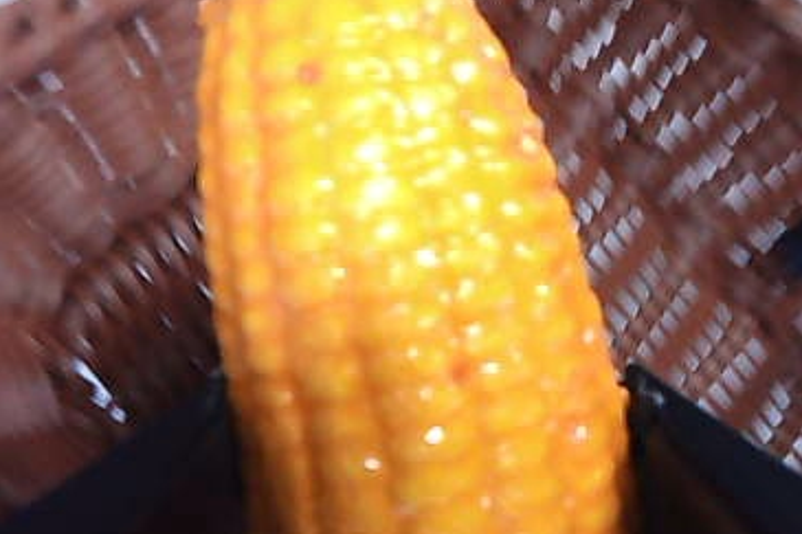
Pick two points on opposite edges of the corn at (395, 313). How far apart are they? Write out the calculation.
Actual size ≈ 4.4 cm
Endpoints: (222, 344), (586, 280)
Size in pixels = √((586 − 222)² + (344 − 280)²) = 370 px
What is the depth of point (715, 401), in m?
0.300
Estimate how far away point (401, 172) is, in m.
0.110
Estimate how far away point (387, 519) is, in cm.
11.0
